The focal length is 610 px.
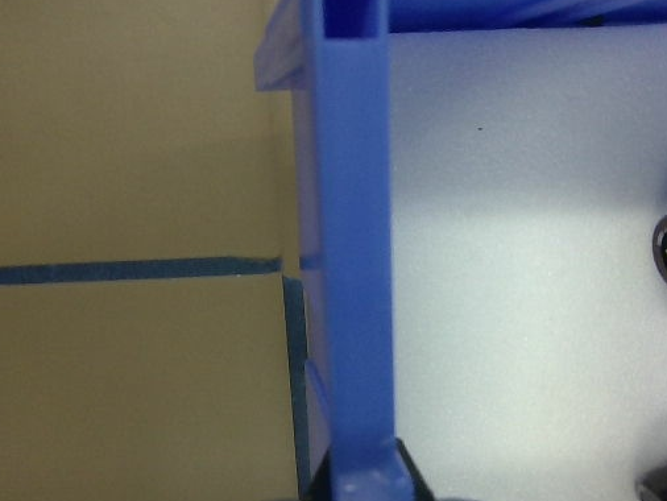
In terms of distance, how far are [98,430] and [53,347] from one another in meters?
0.050

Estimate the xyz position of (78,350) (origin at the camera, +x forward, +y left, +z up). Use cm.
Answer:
(31.4, 13.3, -5.2)

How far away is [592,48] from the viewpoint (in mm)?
254

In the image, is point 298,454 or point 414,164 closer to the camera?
point 414,164

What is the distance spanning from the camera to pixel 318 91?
99mm

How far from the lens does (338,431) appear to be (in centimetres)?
11.2

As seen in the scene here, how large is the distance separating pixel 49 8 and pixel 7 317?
156 mm

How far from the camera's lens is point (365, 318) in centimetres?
10.8

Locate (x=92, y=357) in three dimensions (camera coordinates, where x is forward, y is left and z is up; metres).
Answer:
(0.315, 0.125, -0.056)

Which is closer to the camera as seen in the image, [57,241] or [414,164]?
[414,164]

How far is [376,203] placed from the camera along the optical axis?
0.104 m

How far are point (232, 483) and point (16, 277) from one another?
15.6cm

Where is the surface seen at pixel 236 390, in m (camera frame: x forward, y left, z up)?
(0.316, 0.051, -0.073)

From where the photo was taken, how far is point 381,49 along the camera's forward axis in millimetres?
99

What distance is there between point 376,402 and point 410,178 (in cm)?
15.8

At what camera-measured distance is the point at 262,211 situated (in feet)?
0.993

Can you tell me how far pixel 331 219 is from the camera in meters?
0.103

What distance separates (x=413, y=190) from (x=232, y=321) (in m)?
0.118

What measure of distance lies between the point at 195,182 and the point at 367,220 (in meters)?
0.212

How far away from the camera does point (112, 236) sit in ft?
1.003
